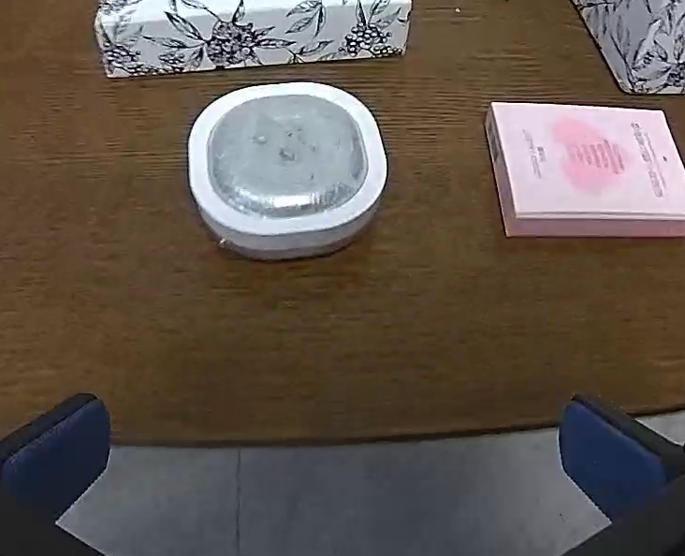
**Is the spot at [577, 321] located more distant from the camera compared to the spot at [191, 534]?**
No.

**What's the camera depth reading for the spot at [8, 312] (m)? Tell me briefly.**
Looks like 0.269m.

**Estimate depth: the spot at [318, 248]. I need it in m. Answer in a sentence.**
I'd say 0.277m.

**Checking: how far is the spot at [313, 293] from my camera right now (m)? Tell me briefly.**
0.280m, roughly.

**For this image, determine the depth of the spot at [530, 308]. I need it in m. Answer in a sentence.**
I'd say 0.281m.

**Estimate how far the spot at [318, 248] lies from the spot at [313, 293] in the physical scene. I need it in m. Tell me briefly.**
Close to 0.018m.

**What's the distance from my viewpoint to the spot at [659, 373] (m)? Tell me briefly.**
Roughly 0.268m.

